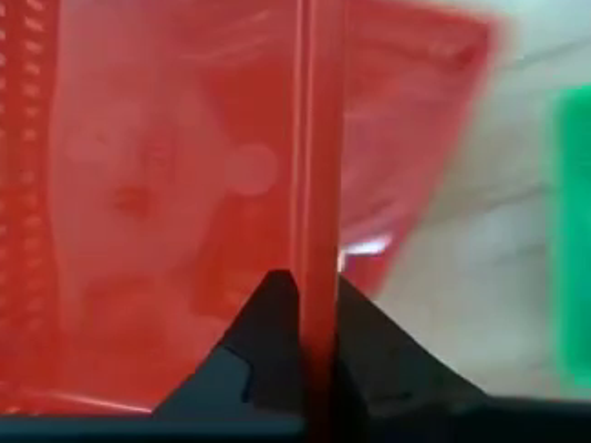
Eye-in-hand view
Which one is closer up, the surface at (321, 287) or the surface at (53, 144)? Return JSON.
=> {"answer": "surface at (321, 287)"}
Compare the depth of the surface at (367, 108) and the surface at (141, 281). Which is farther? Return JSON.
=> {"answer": "surface at (367, 108)"}
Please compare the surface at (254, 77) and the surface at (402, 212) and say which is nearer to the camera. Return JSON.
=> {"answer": "surface at (254, 77)"}
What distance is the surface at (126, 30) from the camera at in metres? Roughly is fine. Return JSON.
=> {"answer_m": 0.17}
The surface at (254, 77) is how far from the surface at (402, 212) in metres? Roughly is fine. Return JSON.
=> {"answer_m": 0.18}
